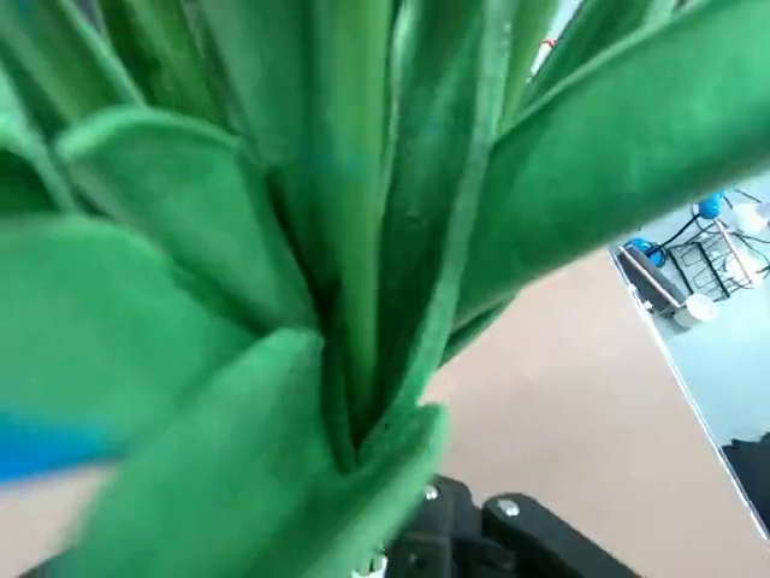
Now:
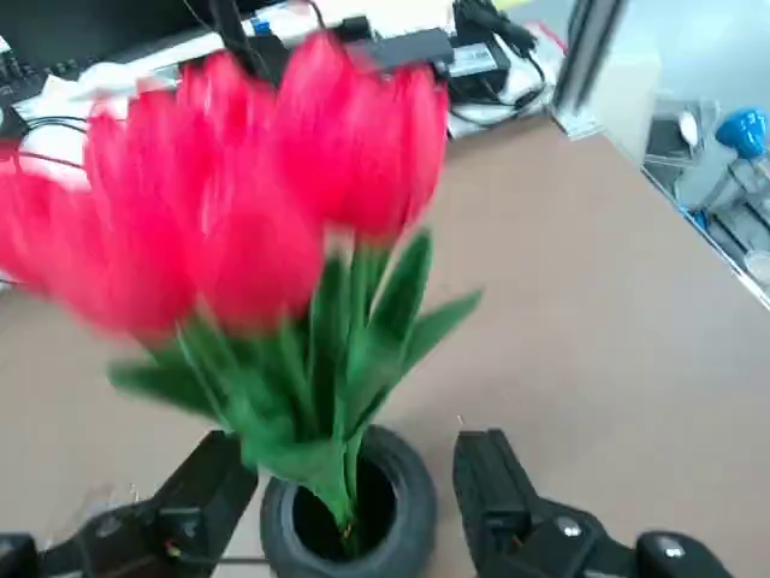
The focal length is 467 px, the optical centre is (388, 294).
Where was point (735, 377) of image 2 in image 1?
[651, 447]
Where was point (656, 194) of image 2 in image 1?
[622, 283]
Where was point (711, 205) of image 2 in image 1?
[671, 244]
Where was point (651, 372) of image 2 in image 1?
[592, 436]
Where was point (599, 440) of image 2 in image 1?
[546, 486]
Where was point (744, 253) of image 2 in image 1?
[689, 293]
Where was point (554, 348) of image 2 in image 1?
[523, 408]
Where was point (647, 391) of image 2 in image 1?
[587, 452]
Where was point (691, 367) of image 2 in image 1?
[621, 436]
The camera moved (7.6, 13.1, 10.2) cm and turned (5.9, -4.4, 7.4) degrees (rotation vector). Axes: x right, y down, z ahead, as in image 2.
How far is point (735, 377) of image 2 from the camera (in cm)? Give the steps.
Match in image 1: (651, 447)
Lens distortion: small
With the camera's turn undone = (651, 447) rotated by (-5.9, 4.4, -7.4) degrees = (734, 470)
Parallax in y = 470 - 377 = 93 px
Pixels from centre = 470 - 294 = 176 px
Depth = (focal length × move down - pixels from centre × move ahead) / parallax = (467 × 13.1 - 176 × 10.2) / 93 = (6117.7 - 1795.2) / 93 = 4322.5 / 93 = 46.5 cm
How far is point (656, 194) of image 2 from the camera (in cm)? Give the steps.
Match in image 1: (622, 283)
Lens distortion: small
With the camera's turn undone = (622, 283) rotated by (-5.9, 4.4, -7.4) degrees = (668, 298)
Parallax in y = 298 - 194 = 104 px
Pixels from centre = 298 - 294 = 4 px
Depth = (focal length × move down - pixels from centre × move ahead) / parallax = (467 × 13.1 - 4 × 10.2) / 104 = (6117.7 - 40.8) / 104 = 6076.9 / 104 = 58.4 cm
